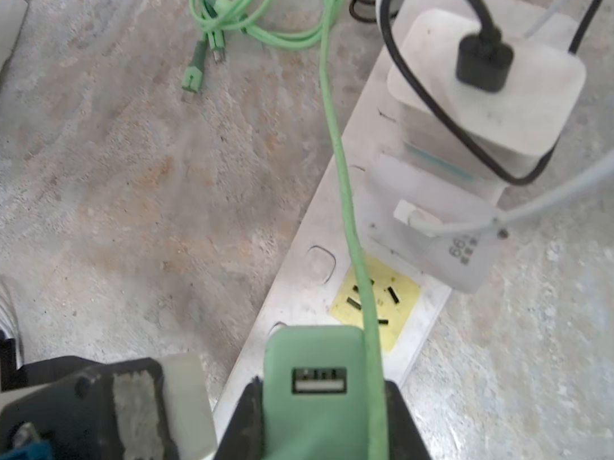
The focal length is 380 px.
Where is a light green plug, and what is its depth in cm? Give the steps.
Pixel: (318, 387)
Endpoints: (262, 411), (367, 415)
Size in the image = sqrt((367 - 262)^2 + (415 - 411)^2) = 105 px
Actual size ≈ 2.3 cm
Depth = focal length * actual size / size in the image = 380 * 2.3 / 105 = 8.3 cm
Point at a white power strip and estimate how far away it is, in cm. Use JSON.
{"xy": [307, 287], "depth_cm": 19.3}
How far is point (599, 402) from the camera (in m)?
0.177
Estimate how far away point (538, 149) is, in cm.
11.1
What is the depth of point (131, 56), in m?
0.276
